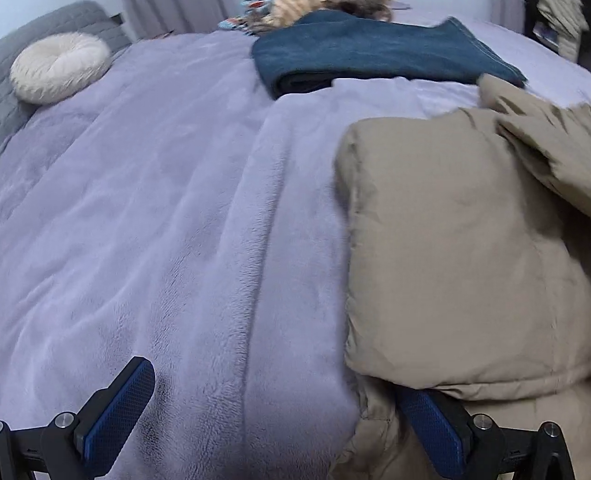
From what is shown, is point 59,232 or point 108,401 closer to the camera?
point 108,401

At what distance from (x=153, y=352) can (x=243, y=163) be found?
15.1 centimetres

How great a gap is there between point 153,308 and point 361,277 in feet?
0.375

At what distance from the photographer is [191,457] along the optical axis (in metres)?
0.091

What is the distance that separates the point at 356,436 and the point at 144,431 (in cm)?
9.9

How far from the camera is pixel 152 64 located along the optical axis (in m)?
0.719

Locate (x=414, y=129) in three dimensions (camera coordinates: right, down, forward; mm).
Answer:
(77, -73, 164)

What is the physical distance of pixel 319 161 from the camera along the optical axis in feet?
0.709

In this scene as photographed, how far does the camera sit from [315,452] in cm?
9.6

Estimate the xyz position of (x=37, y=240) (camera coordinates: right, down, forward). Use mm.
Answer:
(-273, -11, 214)

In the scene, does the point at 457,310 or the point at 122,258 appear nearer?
the point at 457,310

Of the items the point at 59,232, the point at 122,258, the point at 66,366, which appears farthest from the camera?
the point at 59,232

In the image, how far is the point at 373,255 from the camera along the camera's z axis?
4.60 inches

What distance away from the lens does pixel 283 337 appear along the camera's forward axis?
12.7 centimetres

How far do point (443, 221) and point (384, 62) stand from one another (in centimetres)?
32.0

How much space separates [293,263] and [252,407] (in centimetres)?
7.7

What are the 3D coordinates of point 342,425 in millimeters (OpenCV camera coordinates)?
(21, 77, 101)

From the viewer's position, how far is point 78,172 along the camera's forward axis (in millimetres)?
275

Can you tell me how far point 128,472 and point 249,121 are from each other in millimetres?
296

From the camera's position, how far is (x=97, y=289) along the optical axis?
6.34 inches

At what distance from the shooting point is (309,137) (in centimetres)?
23.6

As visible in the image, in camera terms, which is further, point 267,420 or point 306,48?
point 306,48

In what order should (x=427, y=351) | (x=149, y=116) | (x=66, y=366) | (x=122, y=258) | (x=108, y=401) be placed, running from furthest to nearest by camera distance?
(x=149, y=116) → (x=122, y=258) → (x=66, y=366) → (x=427, y=351) → (x=108, y=401)
